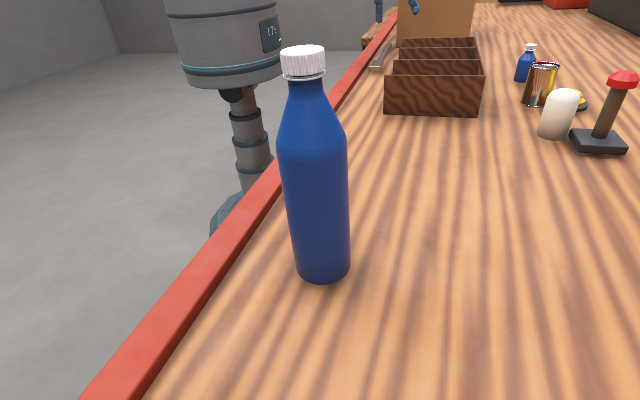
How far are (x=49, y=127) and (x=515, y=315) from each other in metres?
4.072

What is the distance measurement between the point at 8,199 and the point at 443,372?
284.9cm

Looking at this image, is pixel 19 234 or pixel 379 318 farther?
pixel 19 234

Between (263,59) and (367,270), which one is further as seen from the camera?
(263,59)

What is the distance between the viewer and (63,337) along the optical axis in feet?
4.285

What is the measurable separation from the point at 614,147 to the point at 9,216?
9.018 ft

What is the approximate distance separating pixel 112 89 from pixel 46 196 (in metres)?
2.481

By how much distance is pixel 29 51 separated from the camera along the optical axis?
4.646m

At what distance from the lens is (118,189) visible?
2.182 metres

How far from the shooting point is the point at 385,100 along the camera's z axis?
0.679m

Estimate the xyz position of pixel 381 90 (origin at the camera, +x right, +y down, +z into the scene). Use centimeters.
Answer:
(14.9, -26.5, 82.1)

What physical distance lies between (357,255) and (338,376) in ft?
0.445

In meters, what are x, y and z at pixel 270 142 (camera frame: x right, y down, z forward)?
(-0.376, -0.437, 2.579)

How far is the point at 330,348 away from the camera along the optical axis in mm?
290

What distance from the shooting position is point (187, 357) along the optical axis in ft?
0.963

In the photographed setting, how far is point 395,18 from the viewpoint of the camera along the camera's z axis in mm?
1583

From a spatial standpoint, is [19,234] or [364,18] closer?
[19,234]

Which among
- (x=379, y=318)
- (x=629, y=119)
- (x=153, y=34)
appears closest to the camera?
(x=379, y=318)

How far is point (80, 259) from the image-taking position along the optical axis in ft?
5.456

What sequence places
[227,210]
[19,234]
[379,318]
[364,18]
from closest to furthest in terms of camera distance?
[379,318] → [227,210] → [19,234] → [364,18]

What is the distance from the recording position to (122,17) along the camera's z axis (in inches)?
219.62

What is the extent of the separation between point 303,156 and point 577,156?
0.474 meters

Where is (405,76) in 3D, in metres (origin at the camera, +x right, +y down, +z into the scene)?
(0.162, -0.234, 0.642)
